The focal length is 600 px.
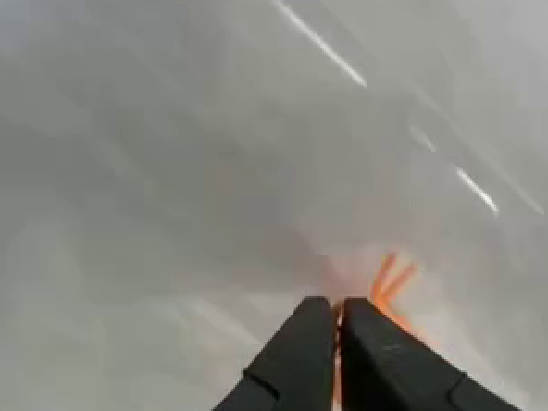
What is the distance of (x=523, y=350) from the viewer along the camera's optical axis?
0.138 metres

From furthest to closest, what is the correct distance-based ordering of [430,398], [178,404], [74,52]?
[178,404], [74,52], [430,398]

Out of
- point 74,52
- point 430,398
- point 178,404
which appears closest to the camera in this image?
point 430,398

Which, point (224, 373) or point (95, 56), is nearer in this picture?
point (95, 56)

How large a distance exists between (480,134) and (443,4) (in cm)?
2.6

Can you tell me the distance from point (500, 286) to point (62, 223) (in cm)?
9.2

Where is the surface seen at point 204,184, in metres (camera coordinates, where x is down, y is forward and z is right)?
(-0.004, 0.112, -0.013)

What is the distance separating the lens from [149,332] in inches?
4.62

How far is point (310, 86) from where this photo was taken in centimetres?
11.1

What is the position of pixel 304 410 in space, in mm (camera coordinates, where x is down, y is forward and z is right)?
(23, 66, 3)

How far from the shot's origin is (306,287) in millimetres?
122

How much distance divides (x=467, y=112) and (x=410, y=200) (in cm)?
2.1

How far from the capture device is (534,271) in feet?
0.436

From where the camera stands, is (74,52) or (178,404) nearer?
(74,52)

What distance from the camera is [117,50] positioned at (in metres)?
0.103

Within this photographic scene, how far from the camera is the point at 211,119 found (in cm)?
10.9

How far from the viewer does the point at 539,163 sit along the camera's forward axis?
12.6 centimetres

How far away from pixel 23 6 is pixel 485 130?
0.087m

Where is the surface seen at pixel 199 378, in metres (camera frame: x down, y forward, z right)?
(0.035, 0.122, -0.015)

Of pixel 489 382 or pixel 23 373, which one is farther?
pixel 489 382

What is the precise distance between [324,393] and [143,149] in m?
0.057

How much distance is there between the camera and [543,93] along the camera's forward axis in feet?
0.399
